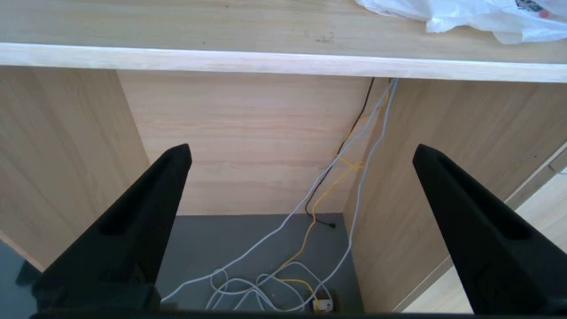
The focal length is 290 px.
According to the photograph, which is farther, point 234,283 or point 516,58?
point 234,283

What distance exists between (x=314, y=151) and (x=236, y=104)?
0.308 meters

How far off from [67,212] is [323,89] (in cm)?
66.7

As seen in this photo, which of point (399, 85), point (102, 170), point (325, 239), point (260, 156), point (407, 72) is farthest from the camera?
point (325, 239)

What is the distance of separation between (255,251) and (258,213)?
0.170 m

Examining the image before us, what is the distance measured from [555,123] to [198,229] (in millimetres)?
1078

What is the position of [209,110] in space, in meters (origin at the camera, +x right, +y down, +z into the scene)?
(-0.207, -0.166, 0.853)

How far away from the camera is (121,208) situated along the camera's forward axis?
0.292 ft

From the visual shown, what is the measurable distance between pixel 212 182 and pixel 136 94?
0.405 metres

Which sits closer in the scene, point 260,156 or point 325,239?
point 260,156

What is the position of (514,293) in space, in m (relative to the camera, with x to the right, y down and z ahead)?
(0.061, 0.033, 0.076)

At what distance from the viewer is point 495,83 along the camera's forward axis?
0.478 meters

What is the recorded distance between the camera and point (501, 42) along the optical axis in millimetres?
272

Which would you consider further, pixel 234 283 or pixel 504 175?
pixel 234 283

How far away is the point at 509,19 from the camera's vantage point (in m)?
0.246

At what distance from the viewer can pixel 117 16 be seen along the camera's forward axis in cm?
27.7

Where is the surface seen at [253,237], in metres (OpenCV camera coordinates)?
(-0.104, 0.275, 1.151)

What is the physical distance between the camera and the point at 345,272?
1.099 metres

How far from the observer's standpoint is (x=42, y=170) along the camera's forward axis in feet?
1.683

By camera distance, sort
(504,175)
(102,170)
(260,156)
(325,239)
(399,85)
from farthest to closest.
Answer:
(325,239), (260,156), (399,85), (102,170), (504,175)

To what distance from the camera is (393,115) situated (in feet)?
2.638

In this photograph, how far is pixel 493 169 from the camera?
484 millimetres

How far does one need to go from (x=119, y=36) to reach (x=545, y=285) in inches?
12.41
